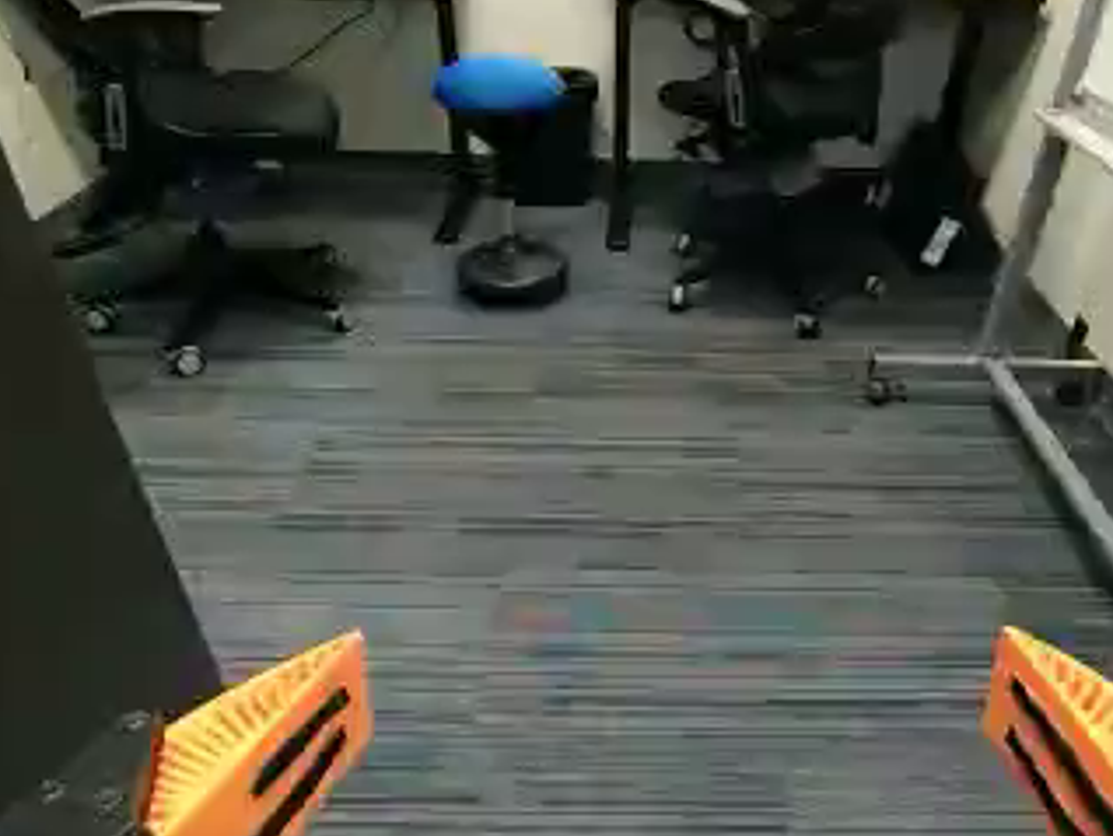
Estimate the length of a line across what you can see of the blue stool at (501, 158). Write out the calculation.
True size: about 60.3 cm
Opposite edges: (499, 57), (504, 301)
Apparent size = sqrt((504 - 499)^2 + (301 - 57)^2) = 244 px
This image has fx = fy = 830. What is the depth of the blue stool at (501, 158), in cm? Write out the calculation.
Depth = focal length * true size / apparent size = 830 * 60.3 / 244 = 205.1 cm
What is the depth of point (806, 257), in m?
2.699
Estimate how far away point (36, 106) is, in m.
2.468
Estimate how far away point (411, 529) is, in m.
1.585
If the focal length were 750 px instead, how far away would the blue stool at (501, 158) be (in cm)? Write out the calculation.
Depth = focal length * true size / apparent size = 750 * 60.3 / 244 = 185.3 cm
